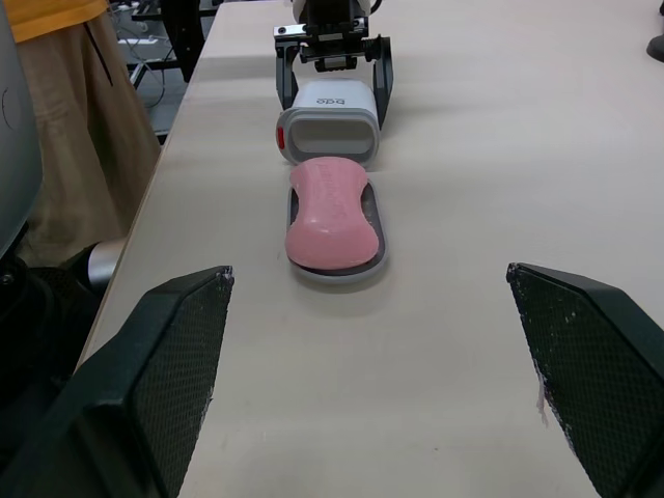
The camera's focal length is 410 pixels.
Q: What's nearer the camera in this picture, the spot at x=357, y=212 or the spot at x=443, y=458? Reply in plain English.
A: Between the spot at x=357, y=212 and the spot at x=443, y=458, the one that comes first in depth is the spot at x=443, y=458.
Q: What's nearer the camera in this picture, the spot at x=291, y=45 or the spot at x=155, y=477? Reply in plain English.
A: Between the spot at x=291, y=45 and the spot at x=155, y=477, the one that comes first in depth is the spot at x=155, y=477.
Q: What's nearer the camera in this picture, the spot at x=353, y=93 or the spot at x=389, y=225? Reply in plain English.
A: Between the spot at x=353, y=93 and the spot at x=389, y=225, the one that comes first in depth is the spot at x=389, y=225.
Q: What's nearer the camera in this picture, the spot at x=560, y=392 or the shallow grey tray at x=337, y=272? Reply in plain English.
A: Between the spot at x=560, y=392 and the shallow grey tray at x=337, y=272, the one that comes first in depth is the spot at x=560, y=392.
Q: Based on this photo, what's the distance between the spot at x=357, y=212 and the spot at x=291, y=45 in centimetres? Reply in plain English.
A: The real-world distance between the spot at x=357, y=212 and the spot at x=291, y=45 is approximately 18.9 centimetres.
